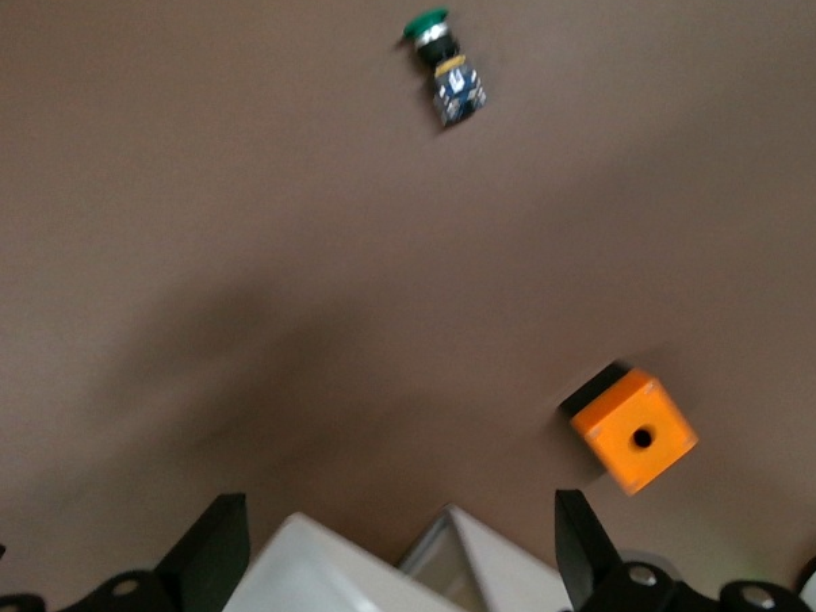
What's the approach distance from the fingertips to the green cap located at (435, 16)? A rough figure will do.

0.26 m

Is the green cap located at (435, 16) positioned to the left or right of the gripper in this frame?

right

